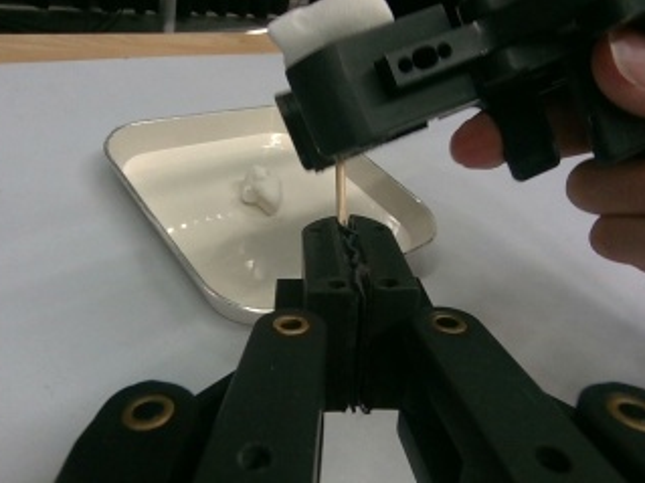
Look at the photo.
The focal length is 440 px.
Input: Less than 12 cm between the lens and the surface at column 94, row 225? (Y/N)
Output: N
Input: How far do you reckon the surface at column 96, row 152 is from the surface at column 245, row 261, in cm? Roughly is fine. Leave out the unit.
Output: 12
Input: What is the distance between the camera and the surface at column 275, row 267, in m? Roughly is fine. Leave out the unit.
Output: 0.22
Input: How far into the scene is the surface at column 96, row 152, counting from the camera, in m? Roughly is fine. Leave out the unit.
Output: 0.25
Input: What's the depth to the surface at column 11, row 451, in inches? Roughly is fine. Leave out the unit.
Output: 5
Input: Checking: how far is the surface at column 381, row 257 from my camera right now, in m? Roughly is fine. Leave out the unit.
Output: 0.09
